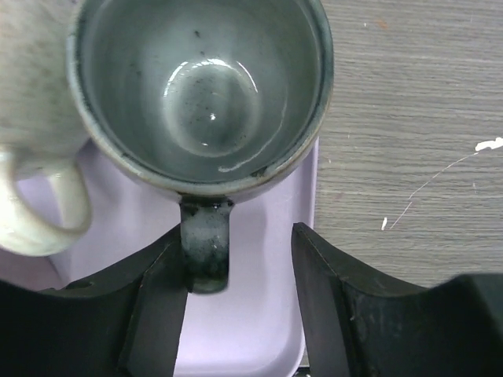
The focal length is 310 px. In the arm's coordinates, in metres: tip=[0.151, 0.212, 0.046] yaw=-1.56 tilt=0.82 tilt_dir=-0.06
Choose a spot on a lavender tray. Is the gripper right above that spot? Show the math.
Lavender tray: at (240, 331)
Spot straight below the gripper: (239, 218)
Offset right in the picture: about 0.000 m
Offset up in the picture: about -0.071 m
Picture right, in the arm's axes = (cos(yaw), sin(yaw)) = (cos(-1.56), sin(-1.56)) = (0.011, -1.000)
Picture up, in the arm's axes = (-sin(yaw), cos(yaw)) = (1.000, 0.011)
Move = offset right * picture right + offset up * picture up = 0.000 * (0.011, -1.000) + (-0.071) * (1.000, 0.011) = (-0.071, -0.001) m
New position = tip + move = (0.151, 0.212) + (-0.071, -0.001) = (0.080, 0.211) m
Length of the move = sqrt((-0.071)^2 + (-0.001)^2) = 0.071 m
Lined up (within 0.02 m)? 0.071 >= 0.02, so no
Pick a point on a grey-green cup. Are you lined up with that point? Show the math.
Grey-green cup: at (203, 94)
Spot straight below the gripper: (239, 218)
Offset right in the picture: about -0.017 m
Offset up in the picture: about 0.058 m
Picture right, in the arm's axes = (cos(yaw), sin(yaw)) = (cos(-1.56), sin(-1.56)) = (0.011, -1.000)
Picture up, in the arm's axes = (-sin(yaw), cos(yaw)) = (1.000, 0.011)
Move = offset right * picture right + offset up * picture up = -0.017 * (0.011, -1.000) + 0.058 * (1.000, 0.011) = (0.058, 0.018) m
New position = tip + move = (0.151, 0.212) + (0.058, 0.018) = (0.209, 0.230) m
Length of the move = sqrt(0.058^2 + 0.018^2) = 0.061 m
Lined up (within 0.02 m)? 0.061 >= 0.02, so no
